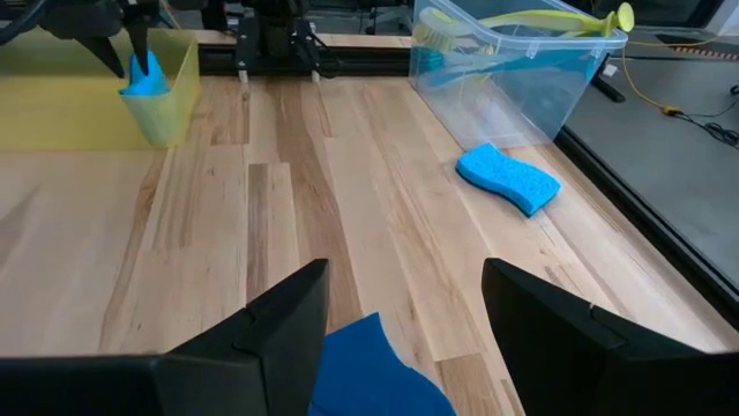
1. Which direction, right or left, would a robot push the blue sponge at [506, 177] to get it to the yellow tray at [65, 110]?
left
2. For the blue sponge to reach the yellow tray at [65, 110], which vertical direction in the image does it need to move?
up
